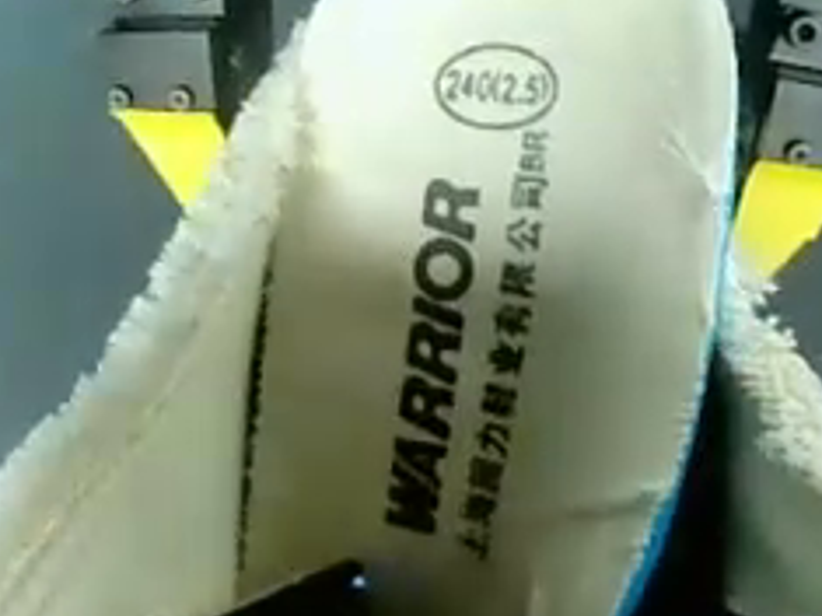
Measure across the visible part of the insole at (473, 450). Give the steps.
True size ≈ 5.6 cm
Endpoints: (257, 418), (672, 480)
Size in the image = √((672 - 257)² + (480 - 418)²) = 420 px
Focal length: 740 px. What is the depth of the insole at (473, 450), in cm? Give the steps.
Distance = focal length · true size / size in the image = 740 · 5.6 / 420 = 9.9 cm
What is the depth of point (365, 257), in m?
0.097
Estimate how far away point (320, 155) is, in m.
0.098
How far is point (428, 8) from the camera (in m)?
0.095
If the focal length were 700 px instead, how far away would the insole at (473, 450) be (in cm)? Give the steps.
Distance = focal length · true size / size in the image = 700 · 5.6 / 420 = 9.3 cm
